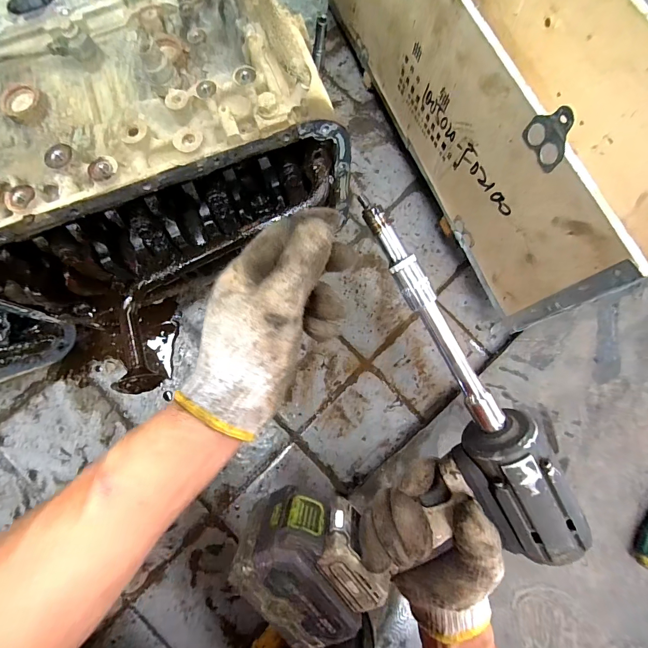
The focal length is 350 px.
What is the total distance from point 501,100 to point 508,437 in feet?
1.060

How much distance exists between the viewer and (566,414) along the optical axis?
1.778 ft

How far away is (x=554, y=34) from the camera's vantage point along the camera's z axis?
449 millimetres

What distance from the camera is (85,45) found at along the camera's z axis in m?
0.340

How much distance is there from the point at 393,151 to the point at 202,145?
41.8 cm

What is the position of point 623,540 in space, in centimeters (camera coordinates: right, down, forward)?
(46.0, 33.3, 53.1)

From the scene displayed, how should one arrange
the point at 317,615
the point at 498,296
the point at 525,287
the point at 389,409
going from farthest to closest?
the point at 389,409 > the point at 498,296 > the point at 525,287 > the point at 317,615

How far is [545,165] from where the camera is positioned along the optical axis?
0.327m

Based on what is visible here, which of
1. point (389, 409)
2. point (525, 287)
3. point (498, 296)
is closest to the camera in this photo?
point (525, 287)

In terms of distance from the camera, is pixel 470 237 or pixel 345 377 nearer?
pixel 470 237

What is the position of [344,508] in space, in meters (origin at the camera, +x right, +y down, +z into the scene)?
(0.019, 0.170, 0.320)

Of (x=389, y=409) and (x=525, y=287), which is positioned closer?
(x=525, y=287)

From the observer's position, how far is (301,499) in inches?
12.66

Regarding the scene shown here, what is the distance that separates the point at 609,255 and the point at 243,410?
0.331 metres

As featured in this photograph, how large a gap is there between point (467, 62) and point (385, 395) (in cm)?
42.6

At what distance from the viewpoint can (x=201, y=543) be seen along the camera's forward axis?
0.487 m

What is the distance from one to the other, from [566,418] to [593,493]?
0.120m

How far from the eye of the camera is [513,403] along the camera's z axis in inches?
20.98

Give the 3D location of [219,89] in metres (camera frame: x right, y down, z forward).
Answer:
(-0.088, -0.196, 0.290)

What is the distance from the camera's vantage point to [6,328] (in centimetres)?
47.0

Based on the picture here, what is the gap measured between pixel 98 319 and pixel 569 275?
1.837 ft

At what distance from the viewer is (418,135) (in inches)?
20.08
